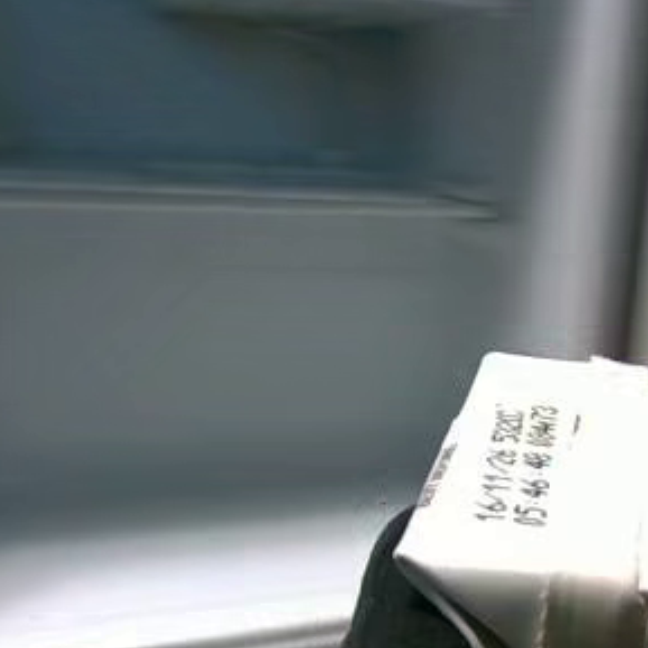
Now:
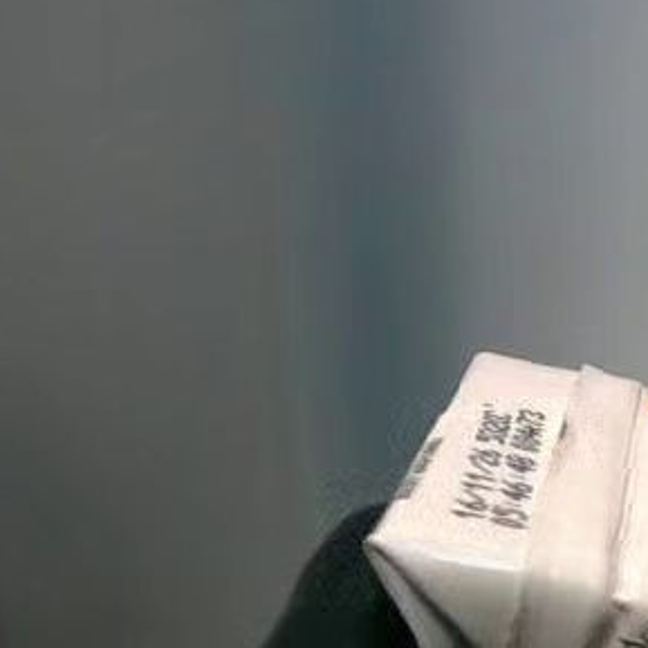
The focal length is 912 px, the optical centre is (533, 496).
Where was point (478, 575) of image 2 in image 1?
moved
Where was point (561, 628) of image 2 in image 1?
moved
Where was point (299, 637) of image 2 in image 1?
on the gripper
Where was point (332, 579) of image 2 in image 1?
on the gripper
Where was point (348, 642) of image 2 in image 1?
on the gripper
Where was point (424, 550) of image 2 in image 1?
moved
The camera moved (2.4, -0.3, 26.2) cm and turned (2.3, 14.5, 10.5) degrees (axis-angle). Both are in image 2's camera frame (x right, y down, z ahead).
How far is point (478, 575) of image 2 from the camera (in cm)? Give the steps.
In image 1: it moved, so can't triangulate
Depth by eye ≈ 6.7 cm
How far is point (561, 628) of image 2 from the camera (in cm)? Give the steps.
In image 1: it moved, so can't triangulate
Depth by eye ≈ 6.9 cm
